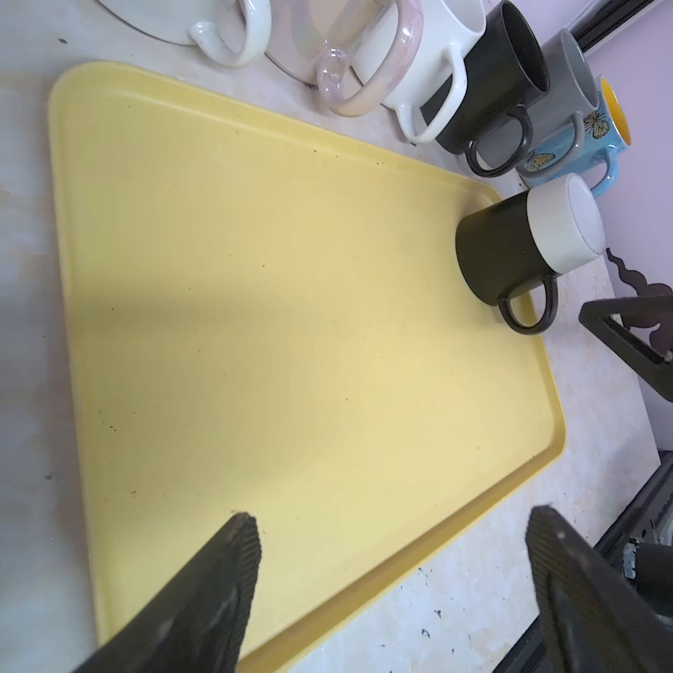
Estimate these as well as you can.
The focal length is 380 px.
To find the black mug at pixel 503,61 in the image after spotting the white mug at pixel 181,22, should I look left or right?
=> right
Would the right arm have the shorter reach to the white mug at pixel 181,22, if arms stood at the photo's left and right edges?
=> no
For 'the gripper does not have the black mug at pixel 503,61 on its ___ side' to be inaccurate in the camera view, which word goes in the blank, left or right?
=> right
